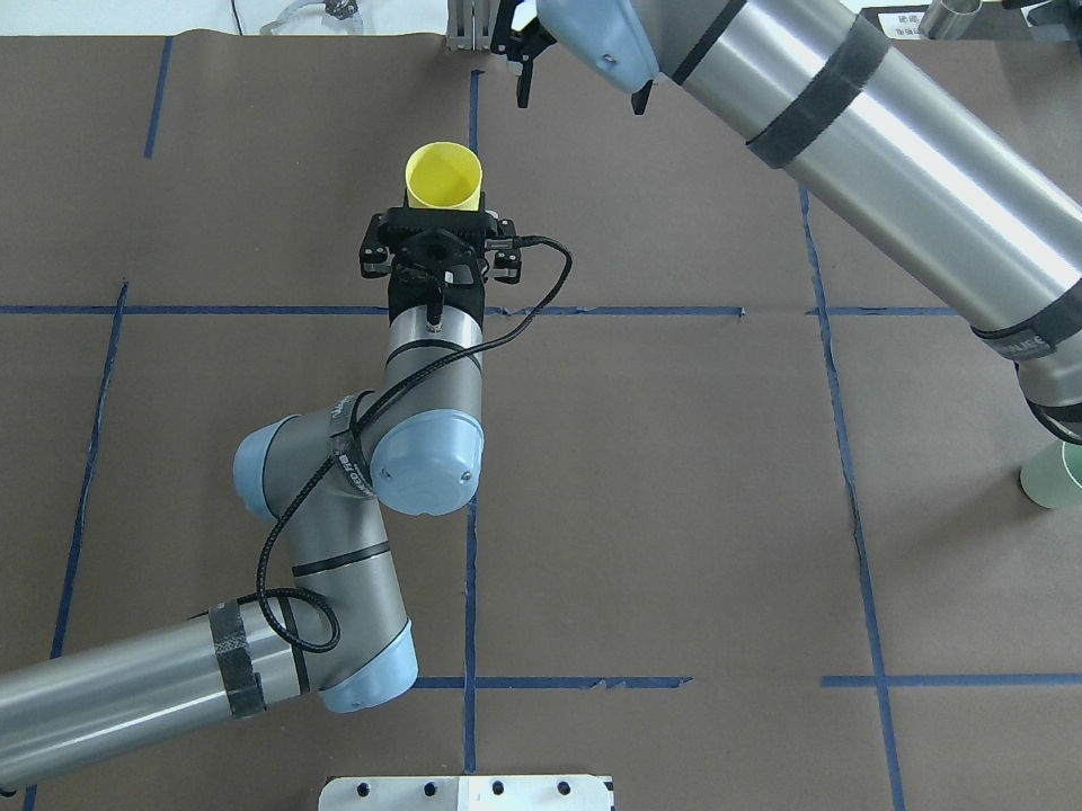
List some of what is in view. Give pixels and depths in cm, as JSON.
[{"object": "silver metal cup", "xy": [942, 19], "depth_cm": 107.4}]
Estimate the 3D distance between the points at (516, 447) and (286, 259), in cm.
35.1
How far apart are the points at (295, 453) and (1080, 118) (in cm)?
105.7
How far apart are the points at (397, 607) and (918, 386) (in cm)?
62.8
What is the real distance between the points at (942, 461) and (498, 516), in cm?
47.6
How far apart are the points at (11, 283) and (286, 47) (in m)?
0.451
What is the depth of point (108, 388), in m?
0.858
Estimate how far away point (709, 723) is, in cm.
74.2
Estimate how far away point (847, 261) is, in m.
0.925
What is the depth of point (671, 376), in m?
0.867
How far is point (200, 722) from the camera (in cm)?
53.7
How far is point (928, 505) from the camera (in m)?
0.822
